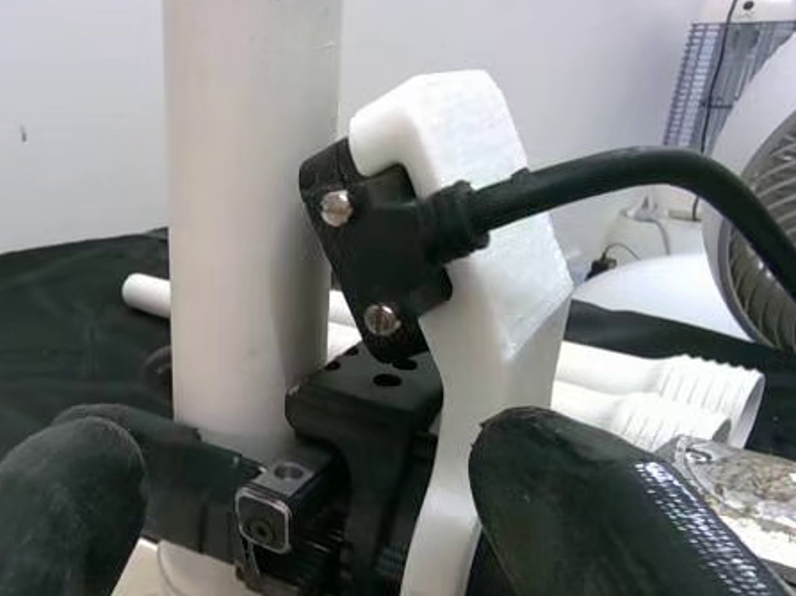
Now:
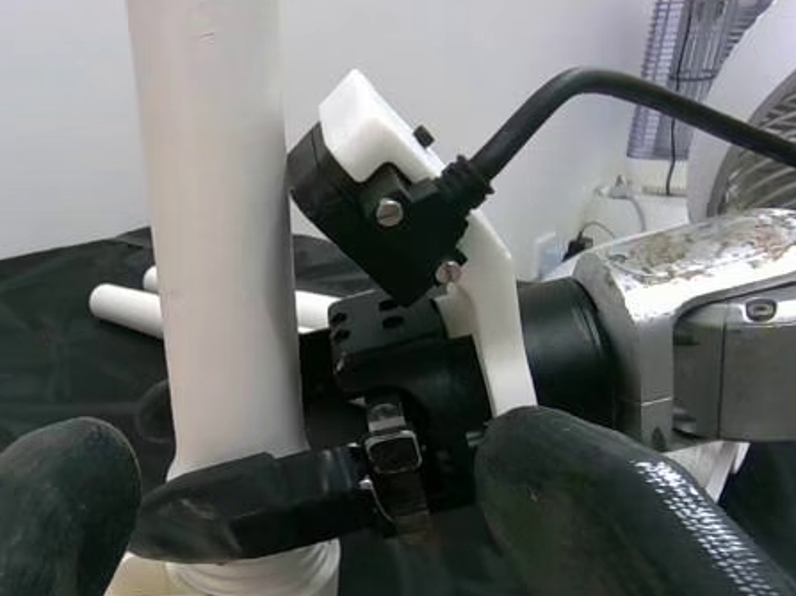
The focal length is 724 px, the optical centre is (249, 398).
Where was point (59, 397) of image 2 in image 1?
[93, 377]
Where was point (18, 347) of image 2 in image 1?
[54, 330]
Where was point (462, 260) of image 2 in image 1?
moved
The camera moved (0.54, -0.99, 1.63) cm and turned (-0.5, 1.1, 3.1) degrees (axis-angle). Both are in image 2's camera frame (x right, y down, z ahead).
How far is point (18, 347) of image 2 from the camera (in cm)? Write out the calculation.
In image 1: (54, 330)
Lens distortion: small
Without the rotation = (54, 330) rotated by (0.5, -1.1, -3.1) degrees = (35, 334)
Disparity in x = 35 - 18 = 17 px
Pixels from centre = 35 - 249 = -214 px
Depth = (focal length × move right - pixels from centre × move ahead) / disparity = (724 × 0.54 - (-214) × 1.63) / 17 = (390.96 - (-348.82)) / 17 = 739.78 / 17 = 43.5 cm
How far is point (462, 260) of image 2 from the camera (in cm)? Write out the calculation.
In image 1: it moved, so can't triangulate
Depth by eye ≈ 15.8 cm
